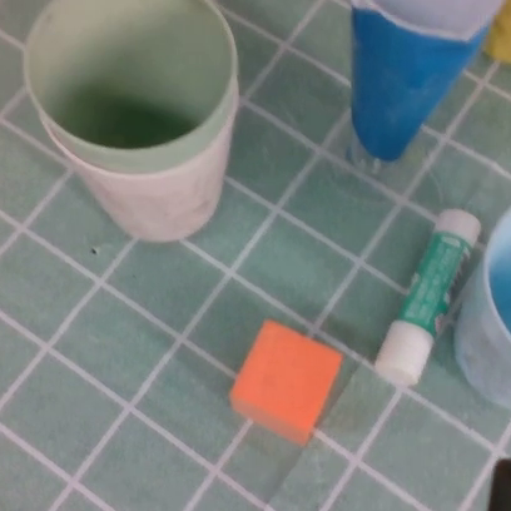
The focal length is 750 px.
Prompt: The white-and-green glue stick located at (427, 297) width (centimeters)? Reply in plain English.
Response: Width-wise, the white-and-green glue stick located at (427, 297) comes in at 2.0 cm.

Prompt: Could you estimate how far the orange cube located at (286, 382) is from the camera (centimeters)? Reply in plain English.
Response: Along the camera's viewing axis, the orange cube located at (286, 382) is 32.2 cm out.

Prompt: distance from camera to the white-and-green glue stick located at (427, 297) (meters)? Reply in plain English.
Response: From where the picture was taken, the white-and-green glue stick located at (427, 297) is about 0.365 m away.

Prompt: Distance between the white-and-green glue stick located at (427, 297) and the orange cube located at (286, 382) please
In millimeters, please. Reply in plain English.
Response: The estimated distance from the orange cube located at (286, 382) to the white-and-green glue stick located at (427, 297) is 91 mm.

